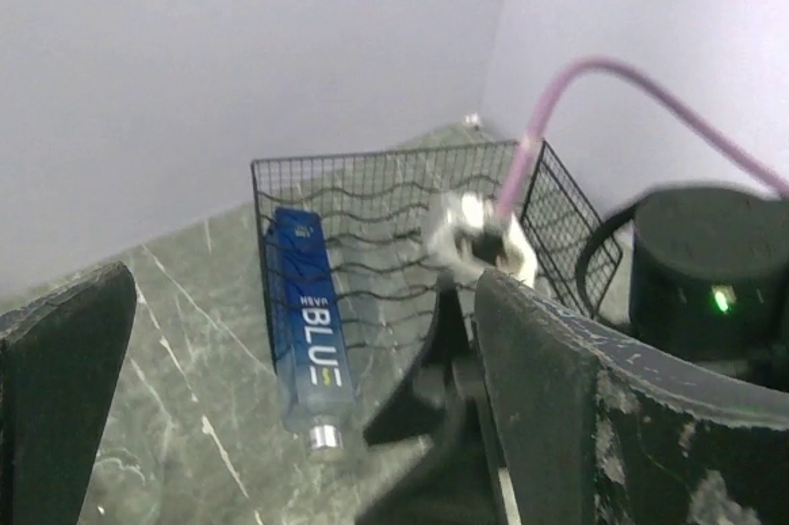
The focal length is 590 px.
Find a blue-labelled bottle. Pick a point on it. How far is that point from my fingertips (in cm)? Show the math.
Where the fingertips would meet: at (303, 272), depth ≈ 14.9 cm
Blue-labelled bottle: at (310, 363), depth ≈ 56.7 cm
Ahead = object depth - fingertip depth = 56.7 - 14.9 = 41.8 cm
Right of the fingertips ≈ -1.0 cm
Down from the fingertips ≈ 13.7 cm
Total distance = sqrt(ahead^2 + right^2 + down^2) = sqrt(41.8^2 + (-1.0)^2 + 13.7^2) = 44.0 cm
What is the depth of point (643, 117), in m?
0.779
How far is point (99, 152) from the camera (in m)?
0.684
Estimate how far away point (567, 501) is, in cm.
9.2
